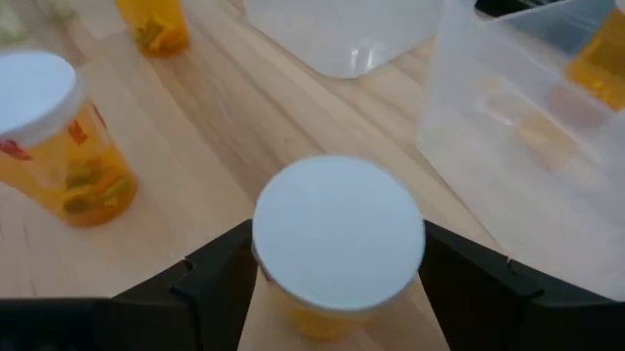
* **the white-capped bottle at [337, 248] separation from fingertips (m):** 0.03
